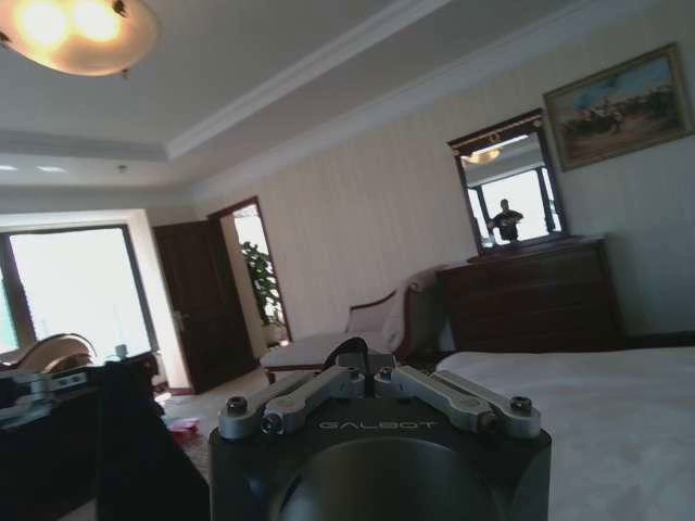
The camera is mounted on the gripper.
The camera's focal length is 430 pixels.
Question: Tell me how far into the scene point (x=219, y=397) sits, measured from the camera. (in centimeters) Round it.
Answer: 455 cm.

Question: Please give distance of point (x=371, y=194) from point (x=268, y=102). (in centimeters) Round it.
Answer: 131 cm.

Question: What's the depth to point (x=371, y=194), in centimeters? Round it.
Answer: 415 cm.

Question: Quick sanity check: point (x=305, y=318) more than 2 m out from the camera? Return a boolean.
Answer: True

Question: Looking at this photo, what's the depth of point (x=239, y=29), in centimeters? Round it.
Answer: 253 cm.

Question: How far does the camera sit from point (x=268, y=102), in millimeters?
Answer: 3394 mm.

